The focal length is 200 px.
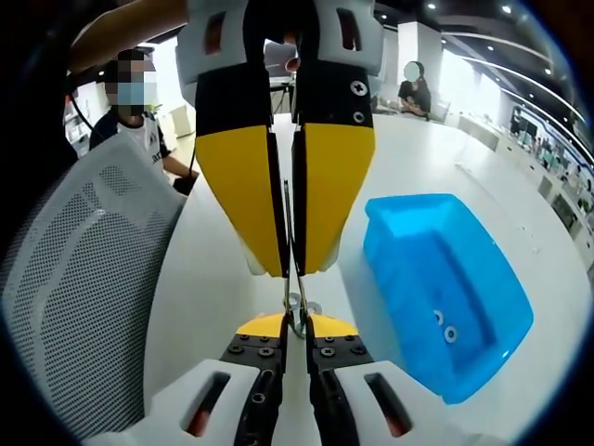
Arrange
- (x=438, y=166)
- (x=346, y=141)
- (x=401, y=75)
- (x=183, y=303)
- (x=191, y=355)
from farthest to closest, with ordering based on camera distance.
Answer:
(x=401, y=75) > (x=438, y=166) > (x=183, y=303) > (x=191, y=355) > (x=346, y=141)

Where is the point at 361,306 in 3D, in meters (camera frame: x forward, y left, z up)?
(0.145, -0.051, -0.064)

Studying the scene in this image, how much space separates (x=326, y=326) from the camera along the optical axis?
3.46 inches

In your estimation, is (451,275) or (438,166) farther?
(438,166)

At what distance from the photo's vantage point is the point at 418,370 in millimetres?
87

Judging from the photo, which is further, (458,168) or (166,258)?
(458,168)

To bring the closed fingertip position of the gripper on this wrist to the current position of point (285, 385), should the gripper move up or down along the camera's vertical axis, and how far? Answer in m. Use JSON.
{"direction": "down", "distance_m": 0.046}

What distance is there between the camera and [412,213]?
16.8cm

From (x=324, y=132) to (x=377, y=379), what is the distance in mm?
82

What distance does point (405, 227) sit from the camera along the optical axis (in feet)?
0.588

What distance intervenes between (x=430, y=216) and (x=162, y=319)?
0.929ft

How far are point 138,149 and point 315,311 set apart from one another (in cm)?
29.5

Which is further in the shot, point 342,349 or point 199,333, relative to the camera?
point 199,333

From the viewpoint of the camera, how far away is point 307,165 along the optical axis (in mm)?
52

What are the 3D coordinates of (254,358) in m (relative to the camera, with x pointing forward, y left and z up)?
(0.064, 0.017, -0.052)

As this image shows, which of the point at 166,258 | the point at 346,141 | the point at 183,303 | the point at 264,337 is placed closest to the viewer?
the point at 346,141

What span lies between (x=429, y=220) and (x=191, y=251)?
10.25 inches

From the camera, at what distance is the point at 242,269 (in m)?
0.174

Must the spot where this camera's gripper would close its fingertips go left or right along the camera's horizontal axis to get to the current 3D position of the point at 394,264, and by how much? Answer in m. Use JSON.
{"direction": "right", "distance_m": 0.063}

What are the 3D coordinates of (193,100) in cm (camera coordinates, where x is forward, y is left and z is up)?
(4.7, 3.4, 4.1)

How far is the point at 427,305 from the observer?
0.290 ft

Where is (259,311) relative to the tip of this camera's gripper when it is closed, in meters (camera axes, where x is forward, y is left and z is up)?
(0.019, 0.036, -0.006)

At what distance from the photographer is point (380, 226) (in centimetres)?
13.8

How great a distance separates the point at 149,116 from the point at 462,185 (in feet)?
3.365

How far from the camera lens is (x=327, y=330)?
0.085 m

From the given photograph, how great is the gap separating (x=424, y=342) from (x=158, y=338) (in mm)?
203

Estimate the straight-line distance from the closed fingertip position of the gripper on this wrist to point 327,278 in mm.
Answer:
49
